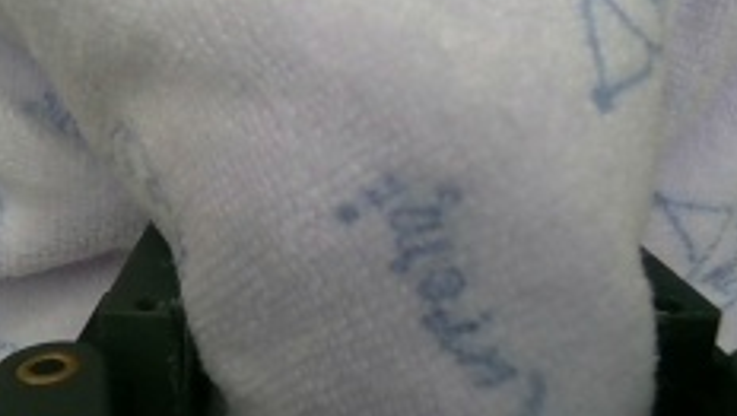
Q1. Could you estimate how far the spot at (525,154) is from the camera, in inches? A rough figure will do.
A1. approx. 3 inches

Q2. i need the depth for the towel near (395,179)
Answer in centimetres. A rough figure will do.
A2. approx. 7 centimetres

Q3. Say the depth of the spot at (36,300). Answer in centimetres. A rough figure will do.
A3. approx. 12 centimetres

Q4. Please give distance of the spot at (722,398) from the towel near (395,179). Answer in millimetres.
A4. approx. 42 millimetres

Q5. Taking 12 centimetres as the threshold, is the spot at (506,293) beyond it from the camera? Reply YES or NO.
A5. NO

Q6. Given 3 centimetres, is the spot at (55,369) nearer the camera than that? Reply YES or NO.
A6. NO

